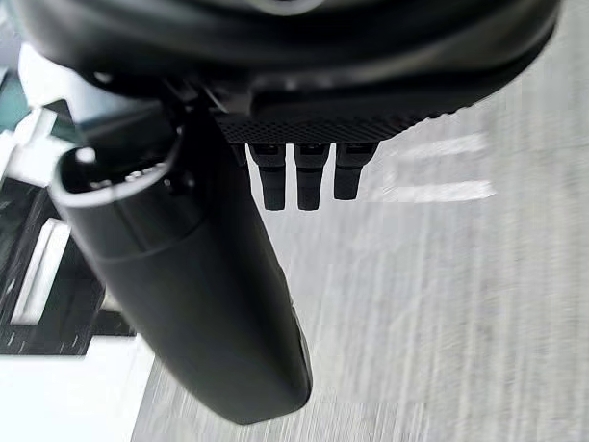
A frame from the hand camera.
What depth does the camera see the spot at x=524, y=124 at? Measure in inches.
~23.8 inches
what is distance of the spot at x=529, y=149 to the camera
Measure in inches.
~23.0 inches
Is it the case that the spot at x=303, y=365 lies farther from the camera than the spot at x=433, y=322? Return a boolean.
false
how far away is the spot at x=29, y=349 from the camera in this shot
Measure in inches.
~31.6 inches
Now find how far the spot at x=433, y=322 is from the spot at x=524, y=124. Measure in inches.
~18.1 inches
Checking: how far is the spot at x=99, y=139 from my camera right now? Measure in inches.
~1.8 inches
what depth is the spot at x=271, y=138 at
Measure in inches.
~3.4 inches
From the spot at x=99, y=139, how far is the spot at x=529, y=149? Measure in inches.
~29.6 inches
